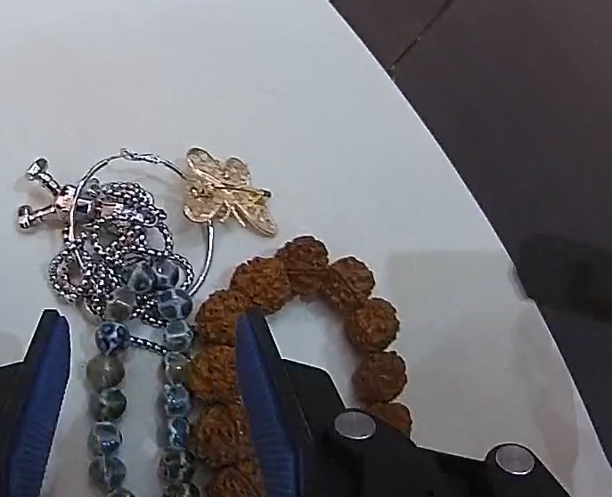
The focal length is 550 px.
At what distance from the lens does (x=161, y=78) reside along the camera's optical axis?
0.199 meters

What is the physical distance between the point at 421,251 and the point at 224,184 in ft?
0.304

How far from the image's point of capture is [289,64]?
0.777 feet

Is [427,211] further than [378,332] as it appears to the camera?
Yes

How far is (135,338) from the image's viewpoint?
15.3cm

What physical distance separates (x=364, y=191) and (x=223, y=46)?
8.6cm

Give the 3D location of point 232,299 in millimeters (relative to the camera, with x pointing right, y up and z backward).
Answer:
(-22, -15, -163)

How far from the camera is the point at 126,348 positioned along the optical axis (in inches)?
6.03

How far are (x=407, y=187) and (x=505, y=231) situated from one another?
17.92 inches

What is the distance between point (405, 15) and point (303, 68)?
45.6 centimetres

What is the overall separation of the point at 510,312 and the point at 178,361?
0.538 ft

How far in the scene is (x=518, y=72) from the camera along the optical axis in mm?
564

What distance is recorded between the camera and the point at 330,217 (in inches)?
8.45

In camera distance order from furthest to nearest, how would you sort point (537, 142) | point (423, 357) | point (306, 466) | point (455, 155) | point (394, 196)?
point (455, 155), point (537, 142), point (394, 196), point (423, 357), point (306, 466)

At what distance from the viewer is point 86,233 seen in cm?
15.4

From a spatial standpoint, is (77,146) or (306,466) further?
(77,146)

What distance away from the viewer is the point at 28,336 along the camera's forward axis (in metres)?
0.141

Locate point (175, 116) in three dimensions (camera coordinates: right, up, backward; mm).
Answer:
(-48, 49, -196)

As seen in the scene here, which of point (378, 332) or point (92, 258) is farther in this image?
point (378, 332)

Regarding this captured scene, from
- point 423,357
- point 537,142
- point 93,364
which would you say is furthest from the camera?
point 537,142

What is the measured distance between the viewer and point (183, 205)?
0.177 metres

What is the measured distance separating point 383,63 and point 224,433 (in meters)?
0.621

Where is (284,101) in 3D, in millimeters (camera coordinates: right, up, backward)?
(-8, 62, -226)
